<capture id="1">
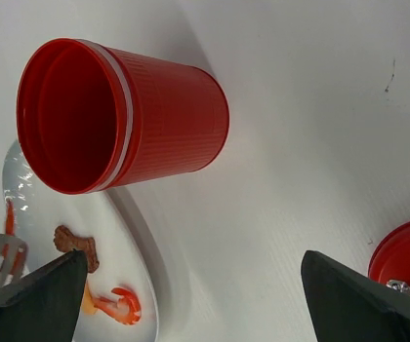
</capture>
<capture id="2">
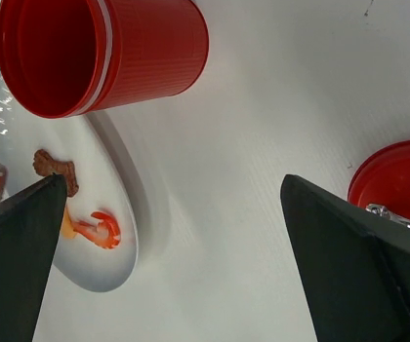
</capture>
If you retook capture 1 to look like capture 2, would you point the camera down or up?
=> Down
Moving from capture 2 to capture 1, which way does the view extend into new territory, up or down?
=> Up
